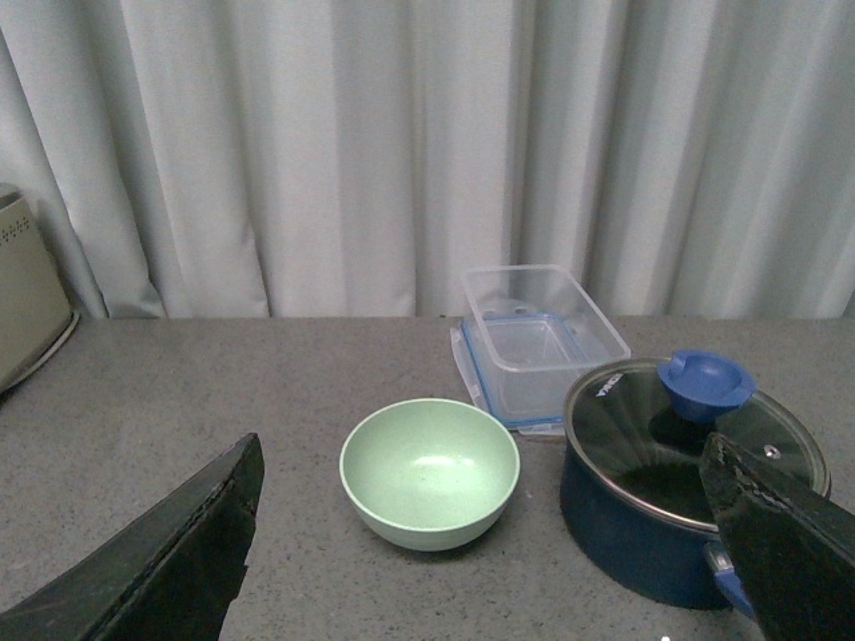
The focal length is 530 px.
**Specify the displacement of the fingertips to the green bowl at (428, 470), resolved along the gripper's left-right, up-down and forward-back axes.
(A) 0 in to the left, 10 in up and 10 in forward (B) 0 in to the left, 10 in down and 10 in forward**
(B) 0 in to the left, 10 in down and 10 in forward

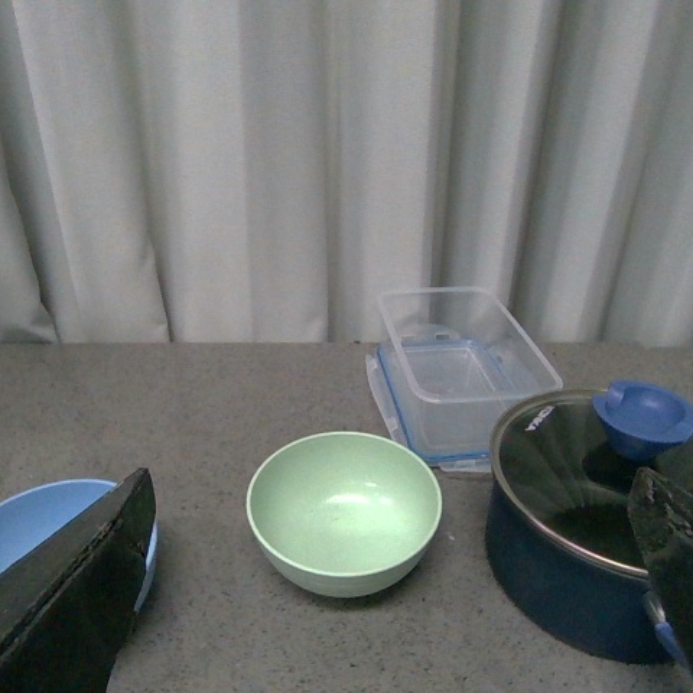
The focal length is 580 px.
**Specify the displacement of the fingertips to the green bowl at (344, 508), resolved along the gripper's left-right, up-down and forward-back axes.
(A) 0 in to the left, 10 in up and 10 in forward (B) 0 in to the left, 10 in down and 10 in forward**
(B) 0 in to the left, 10 in down and 10 in forward

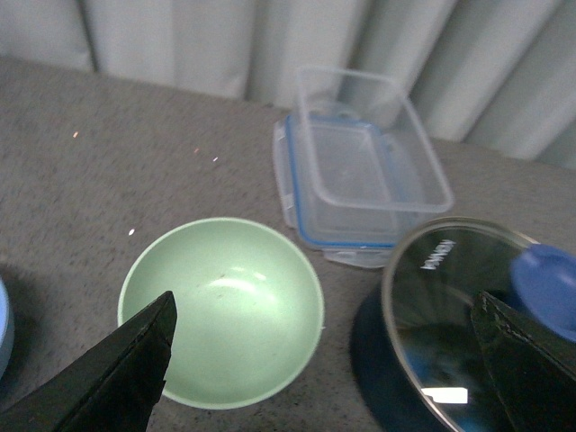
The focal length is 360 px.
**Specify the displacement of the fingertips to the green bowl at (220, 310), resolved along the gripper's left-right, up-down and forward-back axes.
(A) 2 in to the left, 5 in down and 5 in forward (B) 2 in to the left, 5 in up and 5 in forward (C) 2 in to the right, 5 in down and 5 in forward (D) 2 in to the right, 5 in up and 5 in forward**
(A) 2 in to the left, 5 in down and 5 in forward

